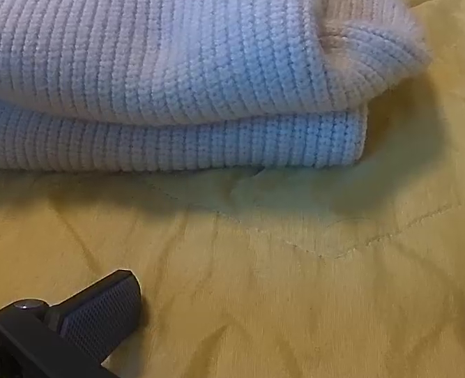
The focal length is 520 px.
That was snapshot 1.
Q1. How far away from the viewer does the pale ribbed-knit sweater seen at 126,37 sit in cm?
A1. 16.8 centimetres.

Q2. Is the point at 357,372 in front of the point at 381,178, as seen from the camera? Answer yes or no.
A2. Yes.

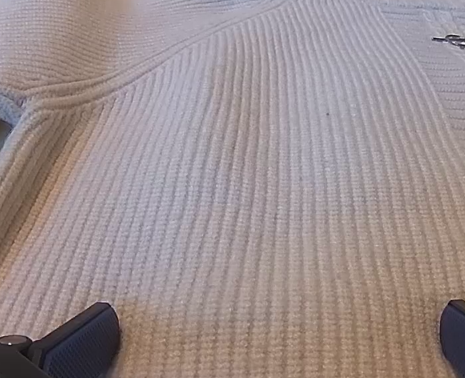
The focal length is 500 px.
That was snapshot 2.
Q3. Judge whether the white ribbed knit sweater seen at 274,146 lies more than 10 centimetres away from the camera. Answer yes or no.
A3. Yes.

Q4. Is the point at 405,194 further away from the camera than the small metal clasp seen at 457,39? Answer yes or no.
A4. No.

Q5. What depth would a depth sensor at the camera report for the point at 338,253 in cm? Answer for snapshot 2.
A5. 16.2 centimetres.

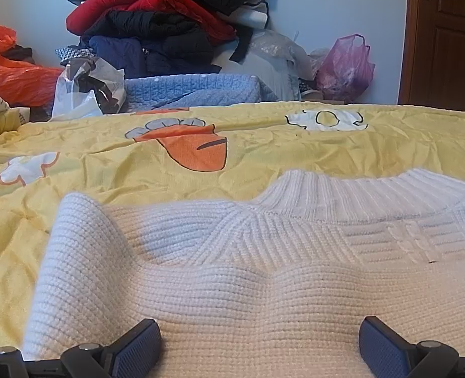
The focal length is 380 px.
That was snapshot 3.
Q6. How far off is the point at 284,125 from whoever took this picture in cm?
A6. 44.0 centimetres.

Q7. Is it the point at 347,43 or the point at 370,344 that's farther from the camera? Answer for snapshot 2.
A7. The point at 347,43.

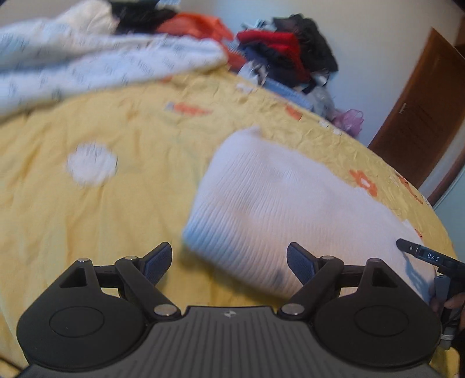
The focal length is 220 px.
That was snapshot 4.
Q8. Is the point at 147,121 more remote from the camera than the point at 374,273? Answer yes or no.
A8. Yes.

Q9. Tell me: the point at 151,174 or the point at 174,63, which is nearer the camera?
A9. The point at 151,174.

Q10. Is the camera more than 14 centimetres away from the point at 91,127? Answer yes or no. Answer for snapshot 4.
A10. Yes.

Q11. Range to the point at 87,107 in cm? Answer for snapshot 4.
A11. 26.6 centimetres.

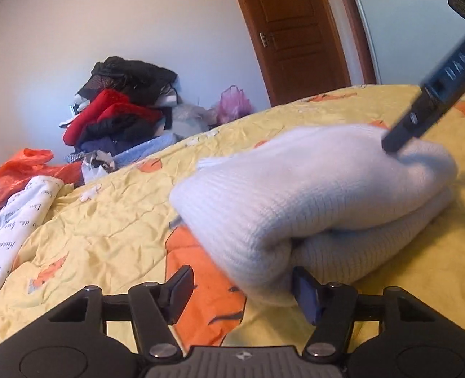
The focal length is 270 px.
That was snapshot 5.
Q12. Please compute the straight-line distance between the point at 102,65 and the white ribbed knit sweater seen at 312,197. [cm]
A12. 218.2 centimetres.

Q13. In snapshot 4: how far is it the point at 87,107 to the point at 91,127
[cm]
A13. 6.1 centimetres.

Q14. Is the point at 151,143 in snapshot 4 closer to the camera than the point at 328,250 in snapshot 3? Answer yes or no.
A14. No.

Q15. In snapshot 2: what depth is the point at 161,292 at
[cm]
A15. 15.3 centimetres.

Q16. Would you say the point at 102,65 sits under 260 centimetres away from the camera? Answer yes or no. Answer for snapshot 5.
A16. Yes.

